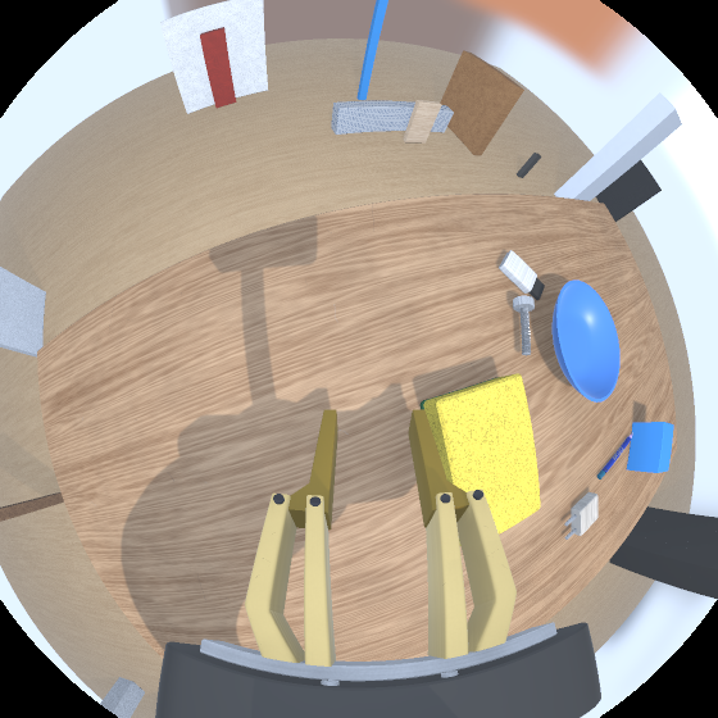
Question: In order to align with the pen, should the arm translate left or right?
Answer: Right.

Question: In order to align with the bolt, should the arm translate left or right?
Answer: Right.

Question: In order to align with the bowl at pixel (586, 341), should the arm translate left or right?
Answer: Right.

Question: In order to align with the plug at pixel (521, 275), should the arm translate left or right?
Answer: Right.

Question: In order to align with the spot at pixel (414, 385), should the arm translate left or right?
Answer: Right.

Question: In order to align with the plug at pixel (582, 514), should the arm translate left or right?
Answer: Right.

